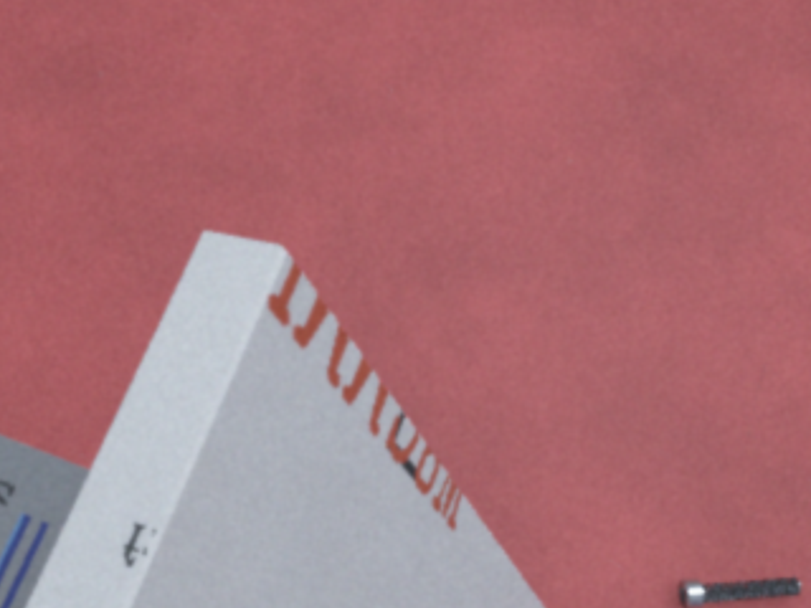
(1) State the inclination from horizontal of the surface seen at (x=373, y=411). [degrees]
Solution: 69
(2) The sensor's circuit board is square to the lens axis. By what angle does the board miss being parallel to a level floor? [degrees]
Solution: 22
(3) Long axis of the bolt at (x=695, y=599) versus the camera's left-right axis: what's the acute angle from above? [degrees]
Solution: 5
